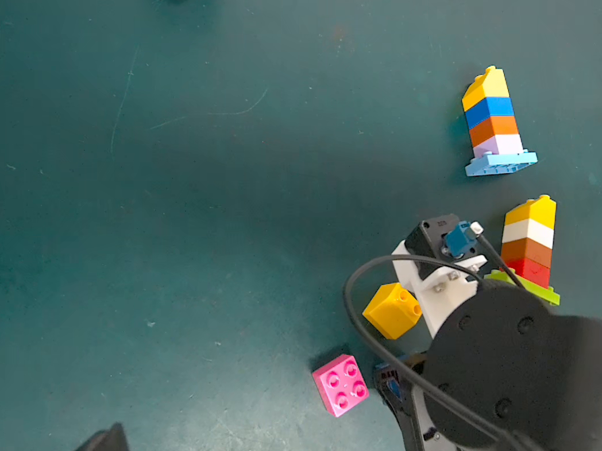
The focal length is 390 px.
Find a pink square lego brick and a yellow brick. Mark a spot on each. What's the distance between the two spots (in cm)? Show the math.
Pink square lego brick: at (342, 389), depth ≈ 29.3 cm
Yellow brick: at (392, 313), depth ≈ 30.6 cm
Offset across the image ≈ 6.6 cm
Depth offset = 30.6 − 29.3 = 1.3 cm
Straight-line distance = √(offset across the image² + depth offset²) = √(6.6² + 1.3²) = 6.7 cm
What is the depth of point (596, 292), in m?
0.414
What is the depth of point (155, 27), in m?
0.314
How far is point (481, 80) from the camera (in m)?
0.382
